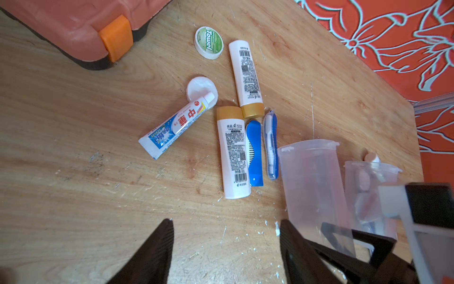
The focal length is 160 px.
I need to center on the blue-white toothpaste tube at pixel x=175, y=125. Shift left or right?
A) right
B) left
B)
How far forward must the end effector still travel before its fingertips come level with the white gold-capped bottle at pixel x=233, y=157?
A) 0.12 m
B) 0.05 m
A)
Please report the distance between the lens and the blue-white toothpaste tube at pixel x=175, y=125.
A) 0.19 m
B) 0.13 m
A)
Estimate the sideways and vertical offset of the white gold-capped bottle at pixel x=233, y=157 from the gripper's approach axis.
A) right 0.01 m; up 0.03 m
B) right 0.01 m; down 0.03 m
B)
